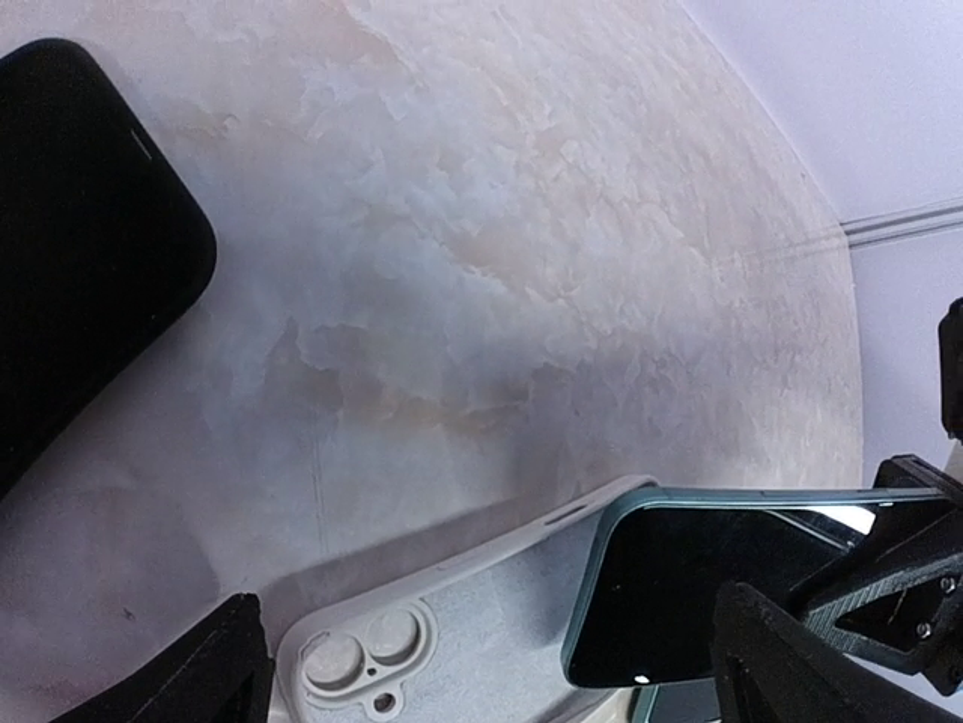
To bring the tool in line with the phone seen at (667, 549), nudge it right.
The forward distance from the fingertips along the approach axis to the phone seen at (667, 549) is 3.0 cm.
